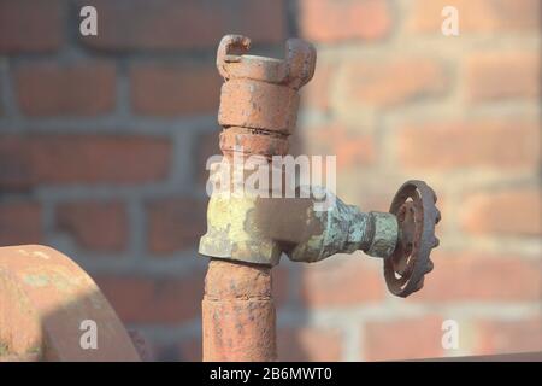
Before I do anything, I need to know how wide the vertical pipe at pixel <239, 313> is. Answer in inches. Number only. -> 1.7
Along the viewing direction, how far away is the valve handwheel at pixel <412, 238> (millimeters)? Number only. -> 817
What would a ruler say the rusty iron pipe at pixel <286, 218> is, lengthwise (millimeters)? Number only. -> 198
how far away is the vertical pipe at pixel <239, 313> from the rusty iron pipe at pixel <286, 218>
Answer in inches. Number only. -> 2.6
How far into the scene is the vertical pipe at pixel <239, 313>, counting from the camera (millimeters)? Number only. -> 793
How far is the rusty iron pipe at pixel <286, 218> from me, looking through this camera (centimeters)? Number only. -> 81.0
